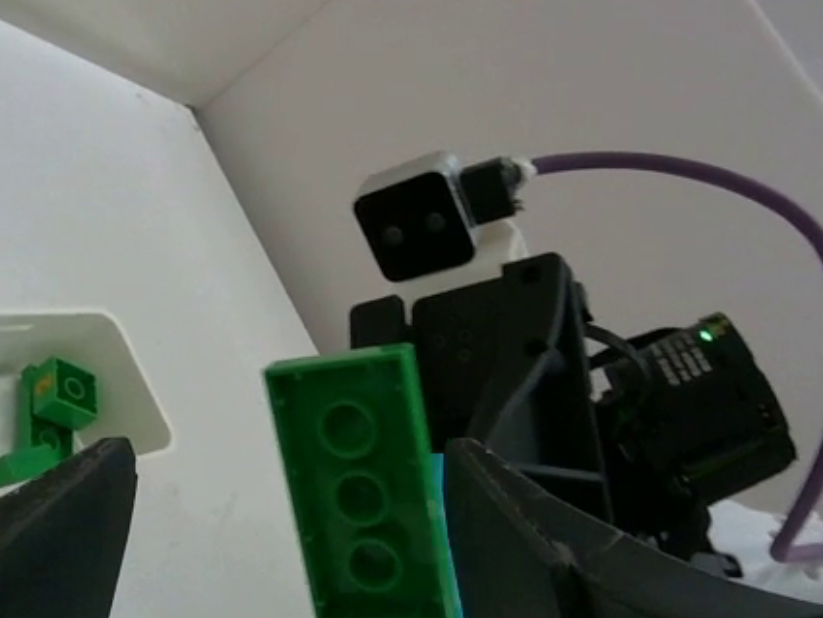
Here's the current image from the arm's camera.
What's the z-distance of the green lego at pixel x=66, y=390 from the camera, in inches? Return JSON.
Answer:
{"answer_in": 16.8}
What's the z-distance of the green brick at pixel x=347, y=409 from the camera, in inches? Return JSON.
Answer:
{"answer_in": 6.4}
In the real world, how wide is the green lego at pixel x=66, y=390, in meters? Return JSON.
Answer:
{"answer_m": 0.038}
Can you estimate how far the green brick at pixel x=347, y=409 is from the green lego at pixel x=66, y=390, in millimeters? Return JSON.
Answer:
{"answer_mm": 305}
